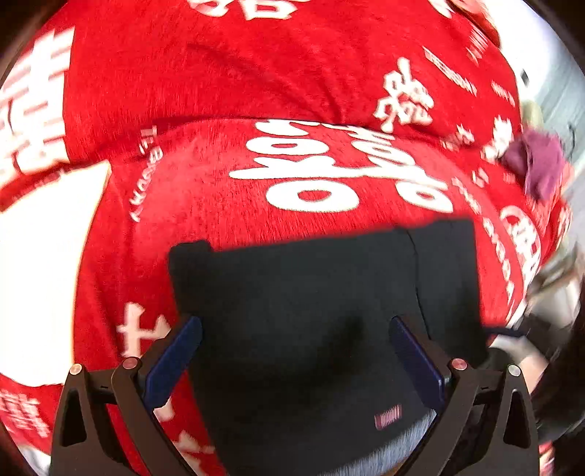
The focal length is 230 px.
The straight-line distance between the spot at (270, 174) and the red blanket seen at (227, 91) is 190 mm.
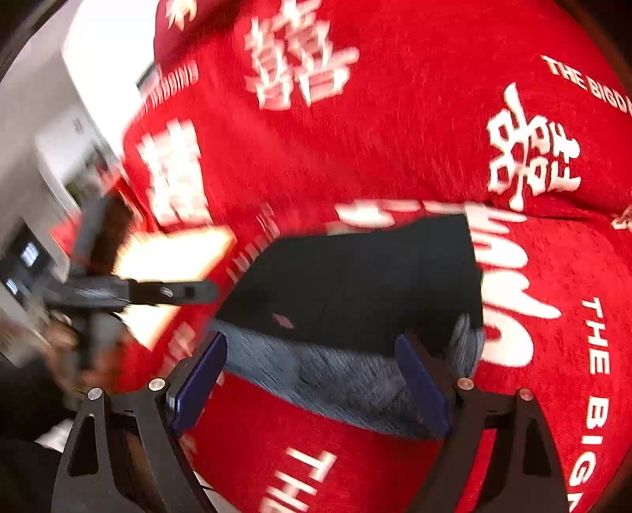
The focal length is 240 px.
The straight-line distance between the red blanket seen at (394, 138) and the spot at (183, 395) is 392 mm.
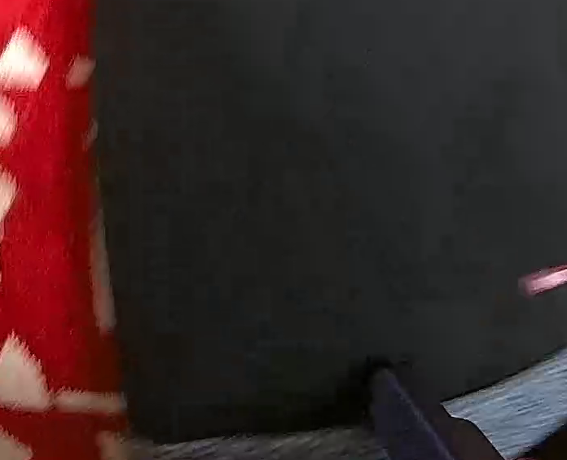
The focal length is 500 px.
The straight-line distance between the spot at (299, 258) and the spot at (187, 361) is 37 mm.
